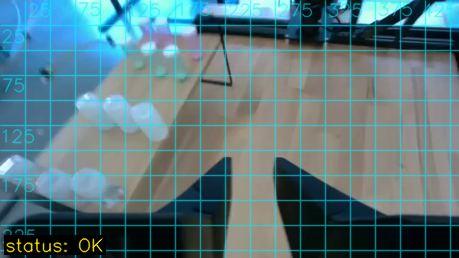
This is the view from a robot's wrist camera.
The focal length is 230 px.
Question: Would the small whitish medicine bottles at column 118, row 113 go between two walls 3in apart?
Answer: Yes.

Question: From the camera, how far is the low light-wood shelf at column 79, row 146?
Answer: About 15in.

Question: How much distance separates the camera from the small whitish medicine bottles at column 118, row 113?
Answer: About 13in.

